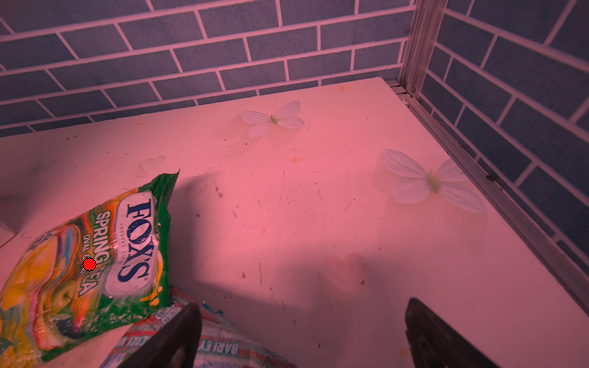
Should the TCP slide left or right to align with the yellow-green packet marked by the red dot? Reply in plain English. My answer: left.
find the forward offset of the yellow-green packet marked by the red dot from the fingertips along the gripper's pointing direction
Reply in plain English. 0.065 m or so.
